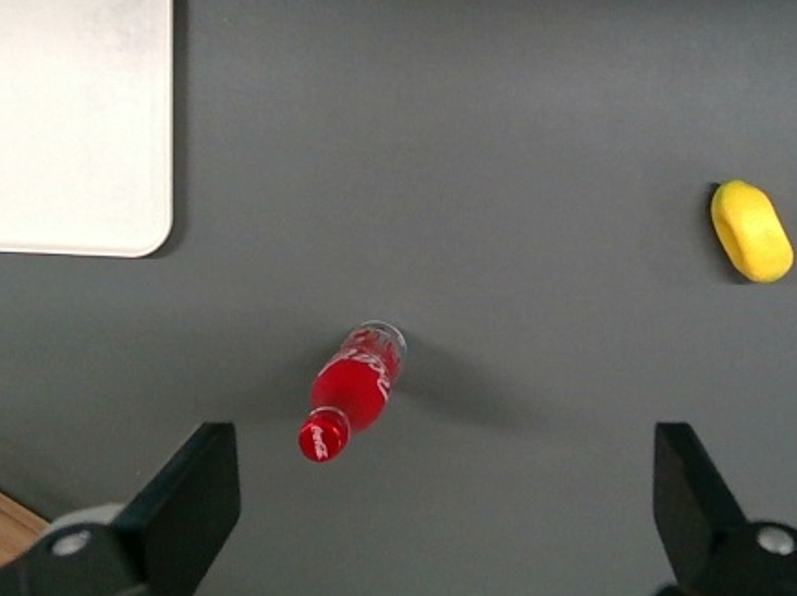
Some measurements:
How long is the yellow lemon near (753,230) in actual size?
~8.4 cm
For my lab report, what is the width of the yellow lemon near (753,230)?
~5.1 cm
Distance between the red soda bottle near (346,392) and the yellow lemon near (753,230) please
~32.3 cm
